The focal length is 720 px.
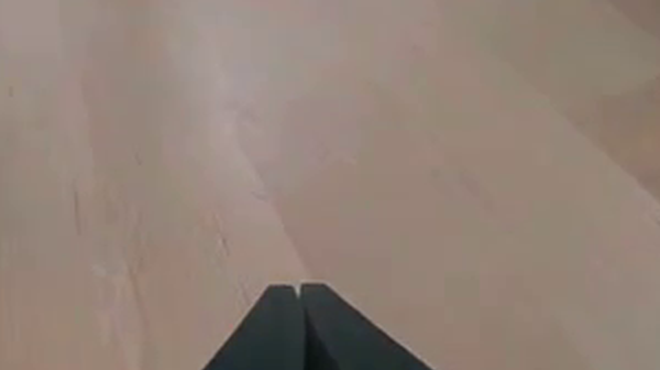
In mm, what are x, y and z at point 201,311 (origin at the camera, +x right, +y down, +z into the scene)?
(-35, 34, 191)

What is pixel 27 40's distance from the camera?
0.304 metres

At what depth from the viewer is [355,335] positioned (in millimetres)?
85

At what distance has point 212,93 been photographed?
0.261 meters

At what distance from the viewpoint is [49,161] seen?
0.799ft

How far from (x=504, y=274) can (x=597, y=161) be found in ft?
0.165

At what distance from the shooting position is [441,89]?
0.248 meters

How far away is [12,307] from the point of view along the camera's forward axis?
0.197m

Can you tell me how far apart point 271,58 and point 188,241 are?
9.2 centimetres

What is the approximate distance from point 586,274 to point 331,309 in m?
0.114

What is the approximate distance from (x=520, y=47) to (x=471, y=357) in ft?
0.417

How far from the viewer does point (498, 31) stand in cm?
26.8

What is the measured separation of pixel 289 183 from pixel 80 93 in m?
0.103

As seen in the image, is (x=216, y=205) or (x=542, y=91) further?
(x=542, y=91)

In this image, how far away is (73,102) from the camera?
0.877 ft

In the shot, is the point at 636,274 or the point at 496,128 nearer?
the point at 636,274

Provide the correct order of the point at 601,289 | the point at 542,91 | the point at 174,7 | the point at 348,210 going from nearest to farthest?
the point at 601,289 < the point at 348,210 < the point at 542,91 < the point at 174,7

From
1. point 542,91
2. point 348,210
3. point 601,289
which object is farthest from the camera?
point 542,91

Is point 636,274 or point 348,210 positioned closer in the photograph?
point 636,274

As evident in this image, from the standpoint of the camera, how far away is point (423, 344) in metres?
0.178

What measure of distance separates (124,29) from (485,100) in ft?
0.511

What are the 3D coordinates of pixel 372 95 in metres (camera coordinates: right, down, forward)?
(0.014, -0.030, 0.250)

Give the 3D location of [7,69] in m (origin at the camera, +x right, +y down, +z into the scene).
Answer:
(-0.137, -0.050, 0.290)
